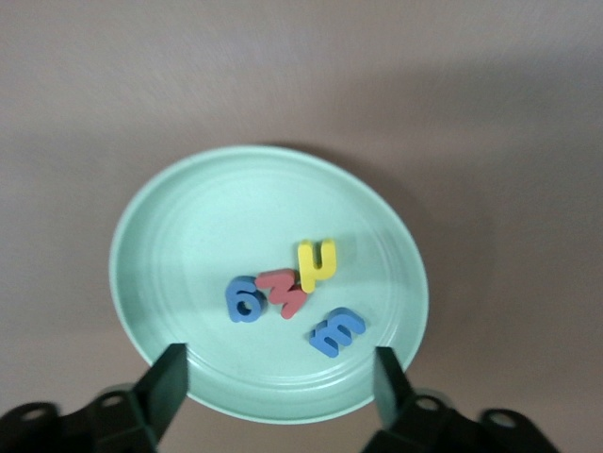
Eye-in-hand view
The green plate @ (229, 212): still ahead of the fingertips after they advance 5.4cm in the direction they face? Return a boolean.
True
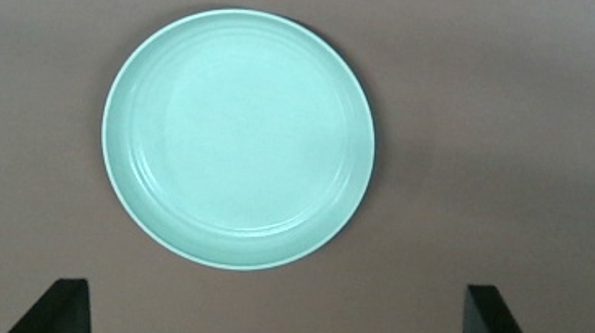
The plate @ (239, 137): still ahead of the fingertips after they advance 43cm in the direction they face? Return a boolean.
False
